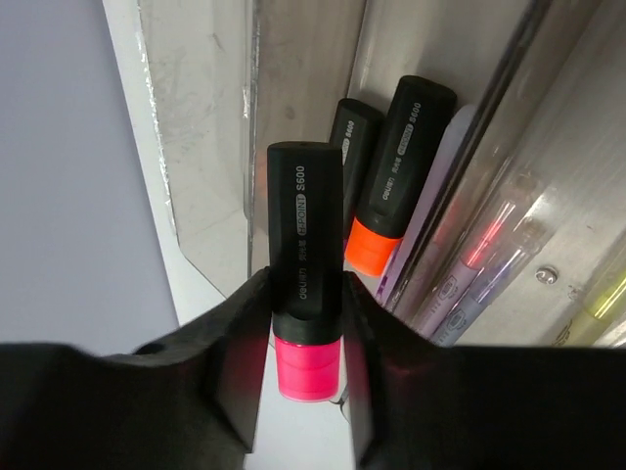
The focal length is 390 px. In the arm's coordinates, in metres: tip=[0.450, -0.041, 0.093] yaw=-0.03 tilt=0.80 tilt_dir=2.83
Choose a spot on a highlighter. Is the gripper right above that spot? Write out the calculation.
Highlighter: at (306, 245)
Going straight down, the gripper lands at: (395, 218)
Offset right in the picture ≈ 0.007 m, ignoring height (the point only appears left of the landing spot because of the viewpoint)
Offset up in the picture ≈ 0.025 m, ignoring height (the point only appears below the landing spot because of the viewpoint)
Picture right, in the arm's axes = (cos(yaw), sin(yaw)) = (cos(-0.03), sin(-0.03)) = (1.000, -0.030)
Picture up, in the arm's axes = (-sin(yaw), cos(yaw)) = (0.030, 1.000)
Move = offset right * picture right + offset up * picture up = 0.007 * (1.000, -0.030) + 0.025 * (0.030, 1.000) = (0.008, 0.025) m
Target = tip + move = (0.450, -0.041) + (0.008, 0.025) = (0.458, -0.016) m
Length of the move = sqrt(0.008^2 + 0.025^2) = 0.026 m
Lined up (within 0.02 m)? 0.026 >= 0.02, so no
